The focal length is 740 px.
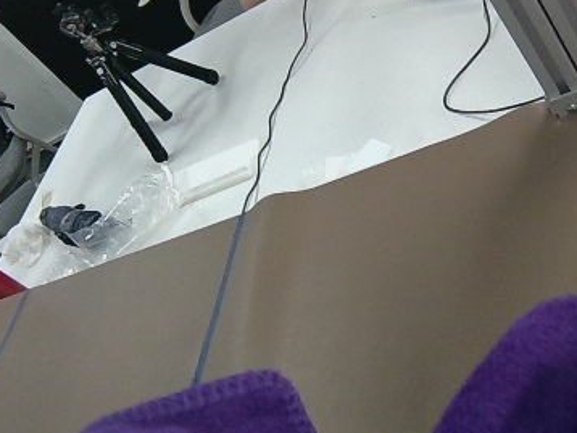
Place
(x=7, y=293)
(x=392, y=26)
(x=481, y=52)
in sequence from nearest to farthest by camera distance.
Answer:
(x=481, y=52) → (x=392, y=26) → (x=7, y=293)

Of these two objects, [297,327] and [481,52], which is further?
[481,52]

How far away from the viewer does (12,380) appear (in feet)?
3.089

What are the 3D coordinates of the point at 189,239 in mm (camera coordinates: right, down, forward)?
(-115, 26, 879)

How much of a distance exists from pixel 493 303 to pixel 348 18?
2.467 ft

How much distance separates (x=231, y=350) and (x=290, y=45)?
0.691 meters

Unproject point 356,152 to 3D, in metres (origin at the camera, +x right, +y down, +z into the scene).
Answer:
(0.089, -0.084, 0.963)

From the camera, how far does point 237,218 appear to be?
838mm

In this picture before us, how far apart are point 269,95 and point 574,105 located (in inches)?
26.40

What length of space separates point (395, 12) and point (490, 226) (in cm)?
61.0

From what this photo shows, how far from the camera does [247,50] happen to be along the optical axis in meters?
1.360

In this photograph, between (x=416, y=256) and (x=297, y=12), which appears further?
(x=297, y=12)

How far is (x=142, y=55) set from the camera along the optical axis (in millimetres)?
1299

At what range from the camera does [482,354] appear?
0.527 meters

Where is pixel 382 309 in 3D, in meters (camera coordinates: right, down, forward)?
(0.078, 0.078, 0.616)

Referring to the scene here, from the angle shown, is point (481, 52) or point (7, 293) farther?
point (7, 293)

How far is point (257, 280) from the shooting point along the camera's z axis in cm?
74.8

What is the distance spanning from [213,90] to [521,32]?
2.809 ft

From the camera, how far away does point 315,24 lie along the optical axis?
1.252 m

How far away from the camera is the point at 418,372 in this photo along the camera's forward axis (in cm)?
55.5

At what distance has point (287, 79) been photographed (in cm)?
119.5

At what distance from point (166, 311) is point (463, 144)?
0.366 m

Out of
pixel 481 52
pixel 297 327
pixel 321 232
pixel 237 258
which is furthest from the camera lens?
pixel 481 52
